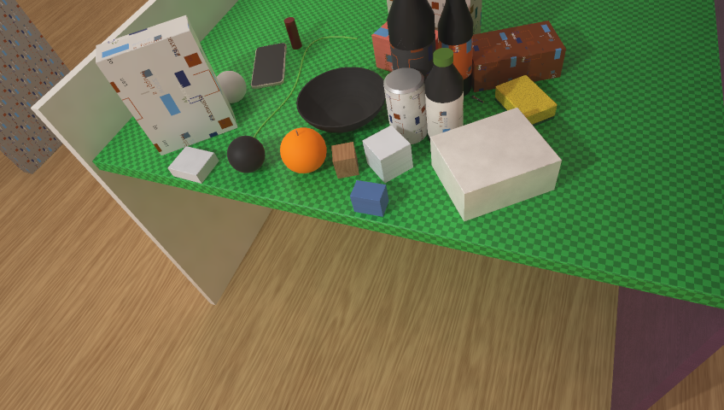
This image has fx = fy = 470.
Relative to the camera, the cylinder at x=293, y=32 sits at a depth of 104.6 centimetres.
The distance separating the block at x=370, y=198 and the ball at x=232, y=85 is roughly 42.2 centimetres.
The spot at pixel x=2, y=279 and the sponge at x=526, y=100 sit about 182.2 centimetres from each other.
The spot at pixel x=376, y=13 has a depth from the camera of 112.0 centimetres.
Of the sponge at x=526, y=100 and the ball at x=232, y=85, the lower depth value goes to the sponge.
